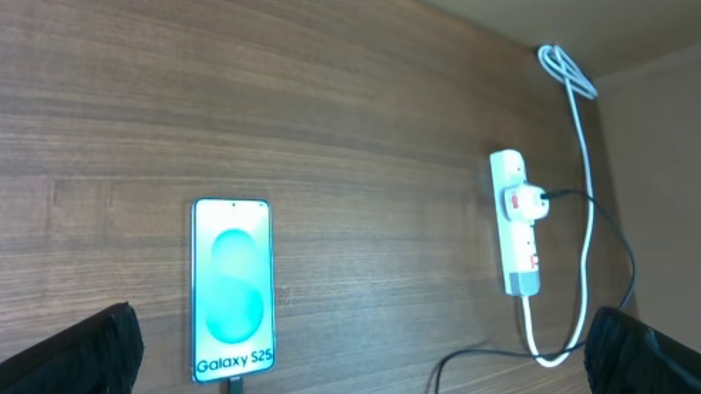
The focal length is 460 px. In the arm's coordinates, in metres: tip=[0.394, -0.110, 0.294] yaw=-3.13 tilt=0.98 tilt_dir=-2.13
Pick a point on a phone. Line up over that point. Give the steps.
Phone: at (232, 299)
Where the gripper would land: (97, 318)
Error right in the picture ≈ 0.096 m
Error up in the picture ≈ 0.016 m
Picture right, in the arm's axes = (cos(yaw), sin(yaw)) = (cos(-3.13), sin(-3.13)) = (-1.000, -0.012)
Picture up, in the arm's axes = (-sin(yaw), cos(yaw)) = (0.012, -1.000)
Move = error right × picture right + error up × picture up = 0.096 × (-1.000, -0.012) + 0.016 × (0.012, -1.000) = (-0.096, -0.017) m
Goal = tip + move = (0.394, -0.110) + (-0.096, -0.017) = (0.298, -0.127) m
Distance to move = √((-0.096)² + (-0.017)²) = 0.097 m
Lined up before moving (within 0.02 m)? 0.097 ≥ 0.02, so no
